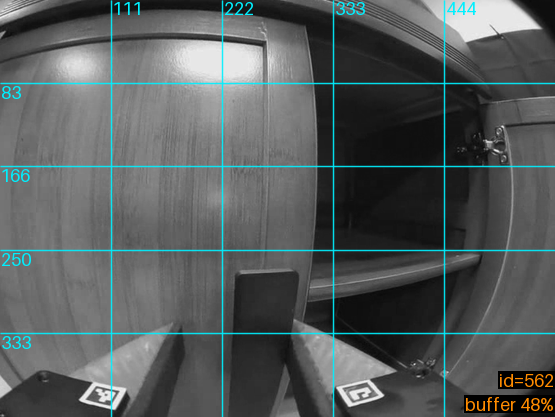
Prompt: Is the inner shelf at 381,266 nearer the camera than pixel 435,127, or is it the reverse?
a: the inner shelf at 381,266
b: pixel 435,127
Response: a

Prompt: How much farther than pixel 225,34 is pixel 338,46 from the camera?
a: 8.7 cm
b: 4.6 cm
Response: b

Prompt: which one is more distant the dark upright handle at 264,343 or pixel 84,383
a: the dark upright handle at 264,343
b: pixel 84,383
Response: a

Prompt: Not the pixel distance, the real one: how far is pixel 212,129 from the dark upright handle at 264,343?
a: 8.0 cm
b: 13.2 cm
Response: b

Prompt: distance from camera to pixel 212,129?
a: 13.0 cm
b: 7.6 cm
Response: a

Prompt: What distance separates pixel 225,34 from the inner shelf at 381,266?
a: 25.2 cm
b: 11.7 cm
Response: a

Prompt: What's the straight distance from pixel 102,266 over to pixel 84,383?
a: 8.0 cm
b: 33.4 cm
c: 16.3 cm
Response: a

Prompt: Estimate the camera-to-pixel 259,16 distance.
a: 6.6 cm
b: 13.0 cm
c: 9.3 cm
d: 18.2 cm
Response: b

